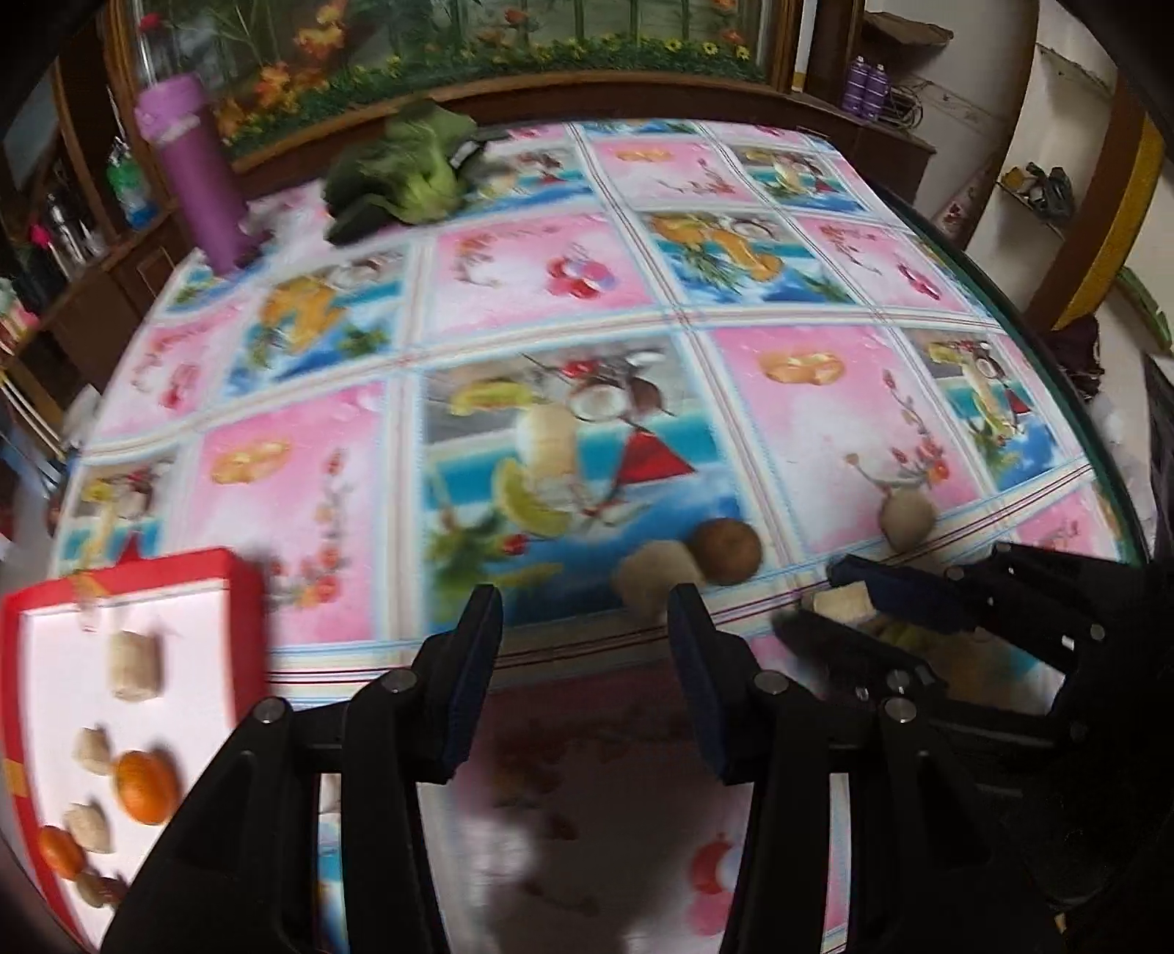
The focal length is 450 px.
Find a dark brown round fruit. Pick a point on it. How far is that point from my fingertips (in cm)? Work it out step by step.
Where the fingertips would meet: pixel (581, 600), depth ≈ 13.1 cm
Dark brown round fruit: pixel (727, 548), depth ≈ 13.8 cm
Ahead = object depth - fingertip depth = 13.8 - 13.1 = 0.7 cm
Right of the fingertips ≈ 4.7 cm
Down from the fingertips ≈ -1.4 cm
Distance = √(ahead² + right² + down²) = √(0.7² + 4.7² + (-1.4)²) = 5.0 cm
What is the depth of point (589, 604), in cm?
14.7
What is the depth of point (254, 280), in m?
0.270
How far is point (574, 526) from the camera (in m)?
0.162
